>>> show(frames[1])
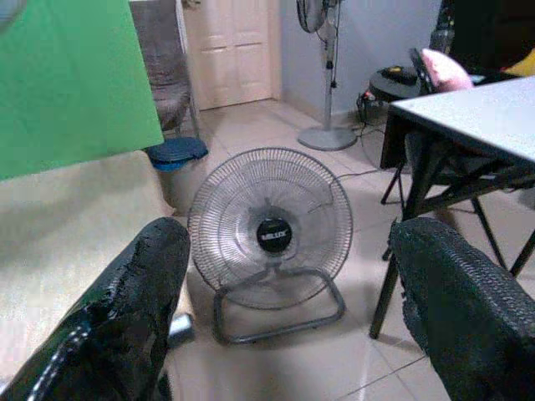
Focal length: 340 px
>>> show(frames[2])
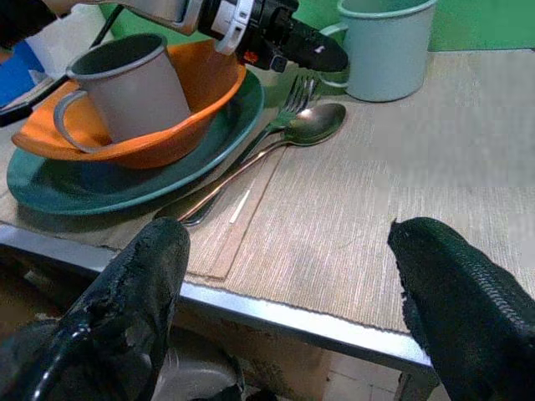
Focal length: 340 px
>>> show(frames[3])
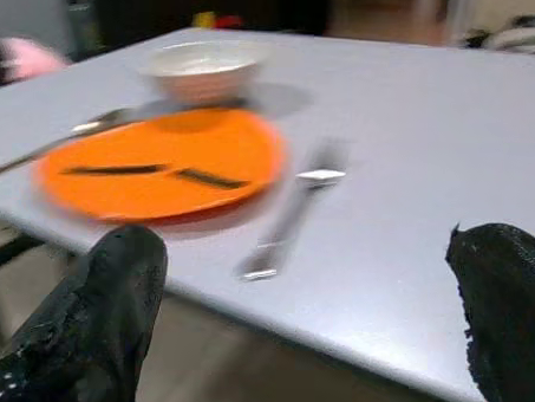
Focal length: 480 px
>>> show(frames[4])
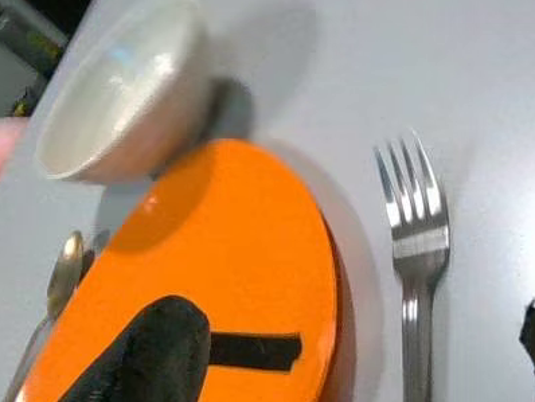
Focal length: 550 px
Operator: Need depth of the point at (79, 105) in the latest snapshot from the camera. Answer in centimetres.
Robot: 42.1 cm
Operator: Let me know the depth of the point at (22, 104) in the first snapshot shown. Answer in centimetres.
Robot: 41.5 cm
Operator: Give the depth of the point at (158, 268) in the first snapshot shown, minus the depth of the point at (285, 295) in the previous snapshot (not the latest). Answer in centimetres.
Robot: -19.9 cm
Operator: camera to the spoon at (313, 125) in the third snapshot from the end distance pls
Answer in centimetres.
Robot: 30.1 cm
